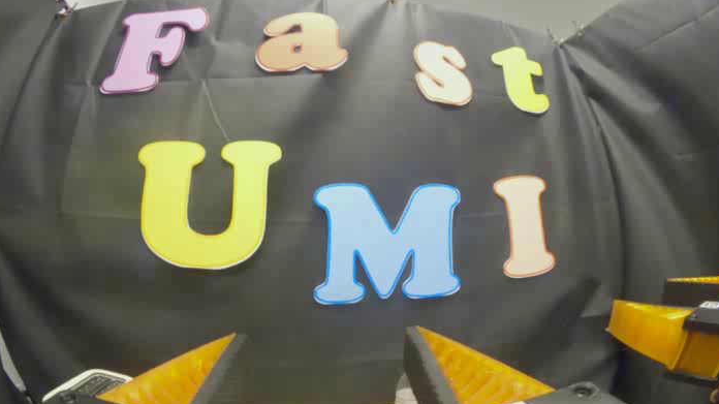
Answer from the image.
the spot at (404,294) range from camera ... 71 cm.
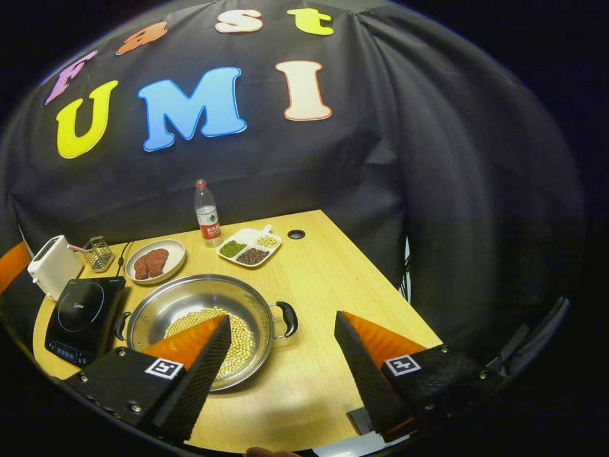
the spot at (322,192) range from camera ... 73 cm.
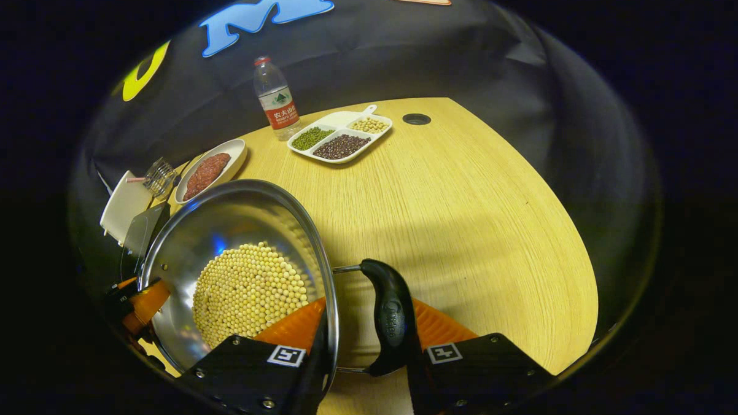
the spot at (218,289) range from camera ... 15 cm.
